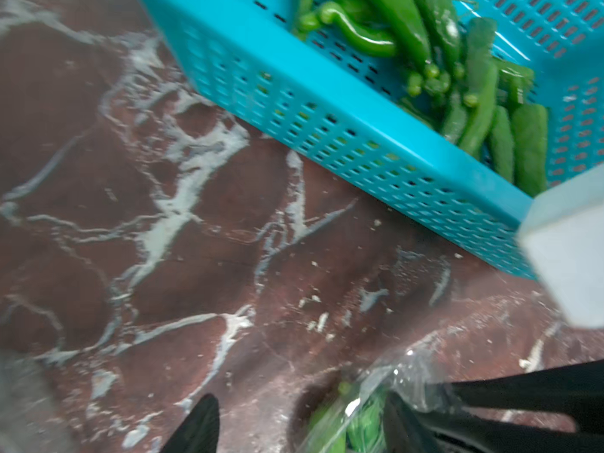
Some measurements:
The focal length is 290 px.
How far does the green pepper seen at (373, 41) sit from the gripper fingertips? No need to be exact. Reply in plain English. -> Measured at the fingertips, my distance to the green pepper seen at (373, 41) is 0.21 meters.
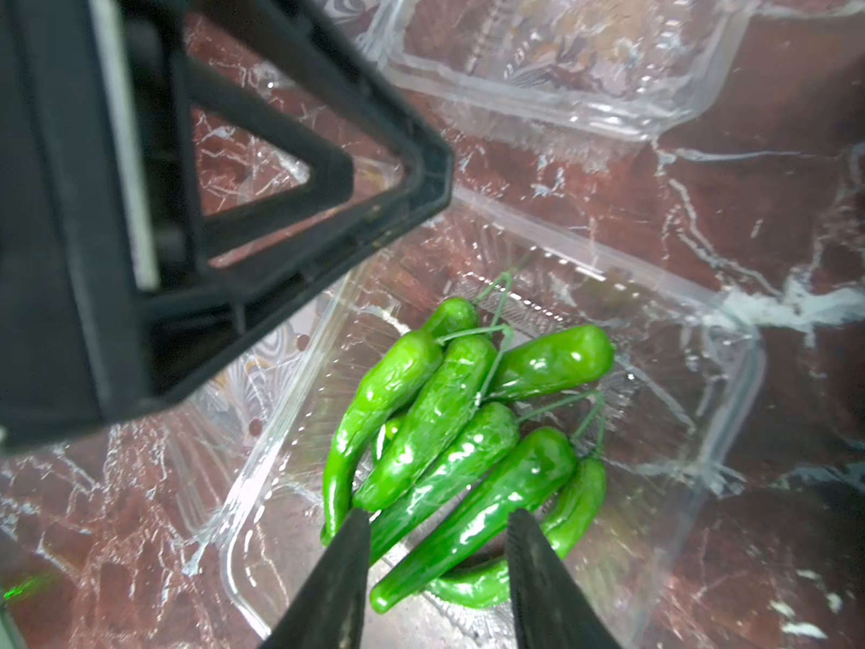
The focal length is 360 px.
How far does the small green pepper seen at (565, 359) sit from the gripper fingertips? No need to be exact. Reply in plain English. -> Measured at the fingertips, my distance to the small green pepper seen at (565, 359) is 0.09 meters.
